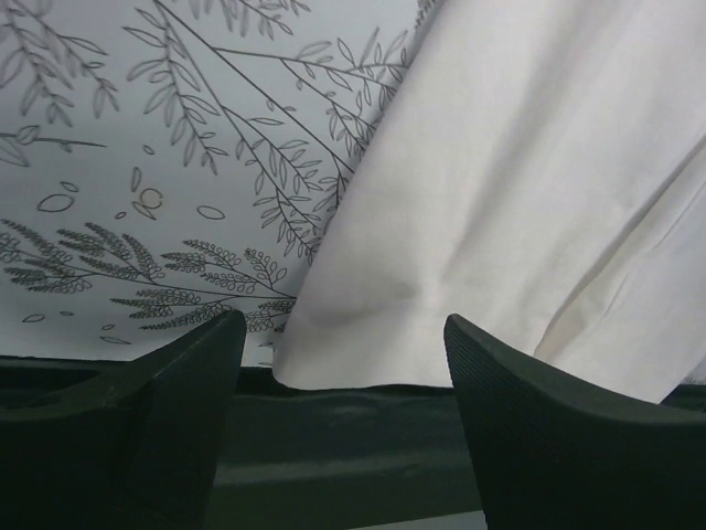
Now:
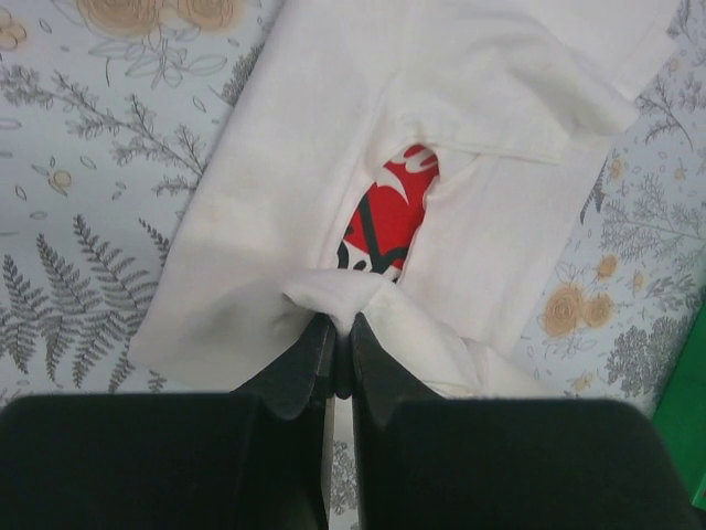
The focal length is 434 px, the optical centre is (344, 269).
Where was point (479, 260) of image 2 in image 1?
out of view
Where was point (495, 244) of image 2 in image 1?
out of view
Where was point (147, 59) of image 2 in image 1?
out of view
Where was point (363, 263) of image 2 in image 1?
out of view
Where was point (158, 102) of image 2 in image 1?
out of view
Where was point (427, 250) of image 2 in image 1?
out of view
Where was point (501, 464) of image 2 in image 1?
on the gripper
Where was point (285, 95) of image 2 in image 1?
out of view
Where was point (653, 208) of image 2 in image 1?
out of view
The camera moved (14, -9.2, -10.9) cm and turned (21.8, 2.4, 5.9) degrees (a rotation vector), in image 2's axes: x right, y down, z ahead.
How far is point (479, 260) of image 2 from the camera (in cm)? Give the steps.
In image 1: out of view, so can't triangulate
Depth: about 31.2 cm
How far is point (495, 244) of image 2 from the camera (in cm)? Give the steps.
In image 1: out of view, so can't triangulate
Depth: about 31.5 cm
